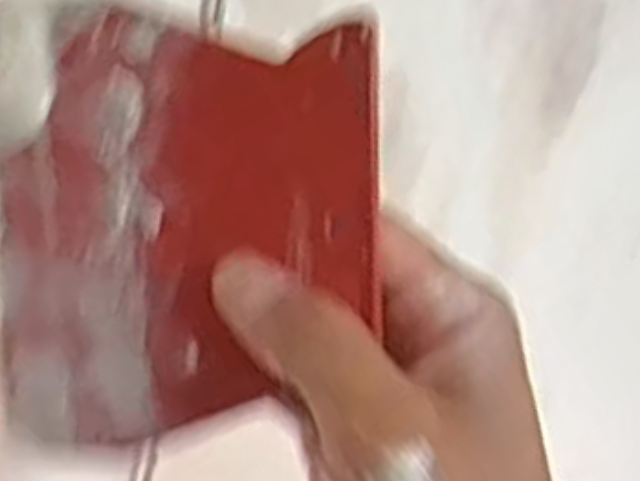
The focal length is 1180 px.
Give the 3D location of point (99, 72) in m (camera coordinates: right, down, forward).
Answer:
(-0.058, -0.044, 0.310)

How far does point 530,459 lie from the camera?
0.958 feet

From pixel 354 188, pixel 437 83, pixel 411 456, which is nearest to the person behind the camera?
pixel 411 456

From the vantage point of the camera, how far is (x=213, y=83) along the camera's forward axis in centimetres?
30.2

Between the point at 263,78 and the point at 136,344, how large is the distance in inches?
3.08

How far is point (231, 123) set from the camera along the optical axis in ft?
0.990

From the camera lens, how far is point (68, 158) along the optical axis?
0.314 meters

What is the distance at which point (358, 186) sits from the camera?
0.971 ft

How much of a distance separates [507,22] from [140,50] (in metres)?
0.421

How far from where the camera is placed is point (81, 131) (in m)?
0.312

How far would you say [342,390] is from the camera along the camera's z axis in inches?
10.88

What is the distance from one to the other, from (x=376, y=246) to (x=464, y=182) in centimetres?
41.3

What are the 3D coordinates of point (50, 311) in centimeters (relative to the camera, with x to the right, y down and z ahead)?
(-7.3, 1.9, 31.8)

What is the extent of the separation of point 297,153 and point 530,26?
44.9 centimetres

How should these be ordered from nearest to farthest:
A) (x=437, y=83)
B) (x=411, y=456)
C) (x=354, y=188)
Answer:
1. (x=411, y=456)
2. (x=354, y=188)
3. (x=437, y=83)

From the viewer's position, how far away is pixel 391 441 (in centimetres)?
26.7

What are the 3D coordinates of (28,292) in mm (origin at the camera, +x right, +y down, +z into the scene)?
(-79, 14, 319)

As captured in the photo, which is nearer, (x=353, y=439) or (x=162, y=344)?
(x=353, y=439)

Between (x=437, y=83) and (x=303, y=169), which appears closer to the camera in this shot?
(x=303, y=169)

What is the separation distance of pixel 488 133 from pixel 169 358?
43.6 centimetres

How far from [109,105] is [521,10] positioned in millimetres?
438

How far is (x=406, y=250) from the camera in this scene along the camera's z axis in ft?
0.979

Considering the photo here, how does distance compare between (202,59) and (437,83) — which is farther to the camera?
(437,83)
